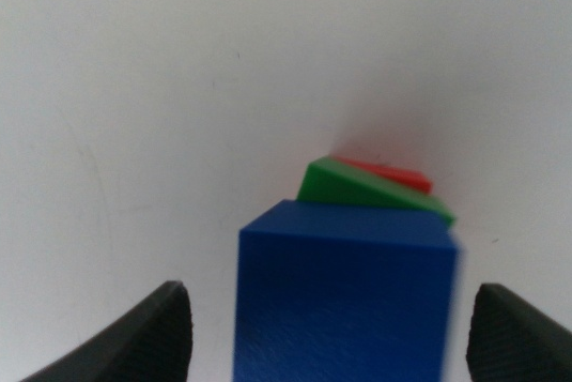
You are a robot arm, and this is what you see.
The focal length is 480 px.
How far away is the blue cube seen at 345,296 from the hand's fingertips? roughly 18 millimeters
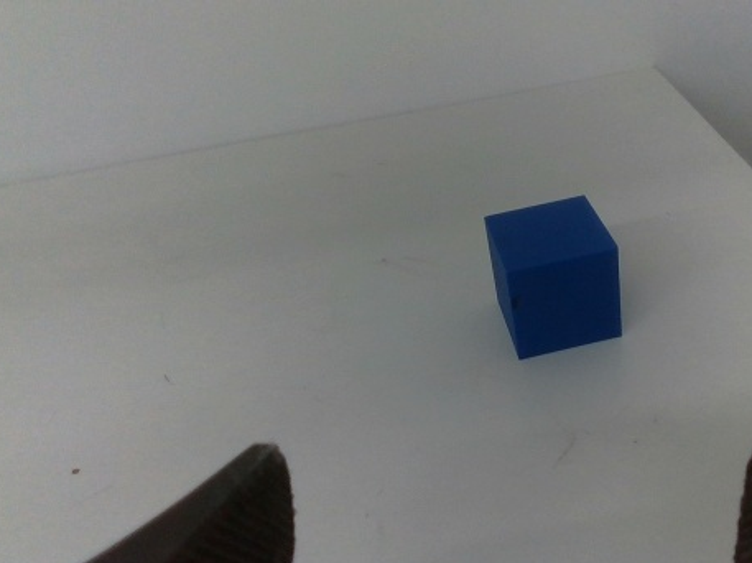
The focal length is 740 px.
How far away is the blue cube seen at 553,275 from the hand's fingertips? roughly 211 millimeters
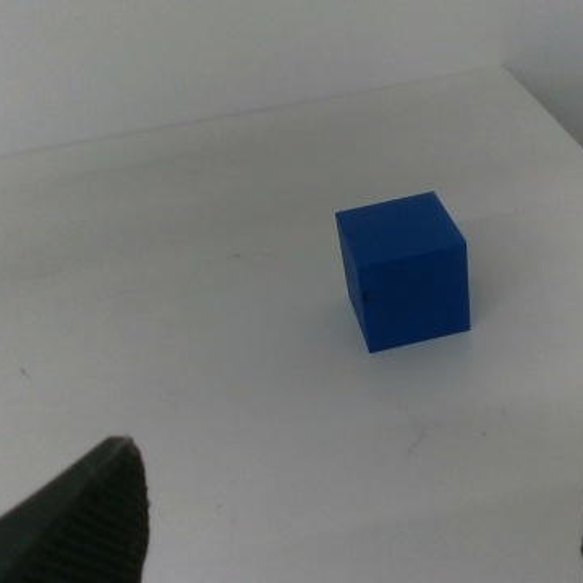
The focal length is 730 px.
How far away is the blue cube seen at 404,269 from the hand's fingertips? roughly 211 millimeters
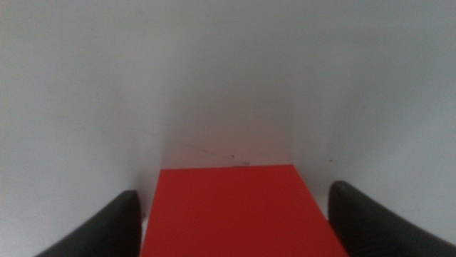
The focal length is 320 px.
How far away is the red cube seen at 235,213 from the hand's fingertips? roughly 27 millimeters
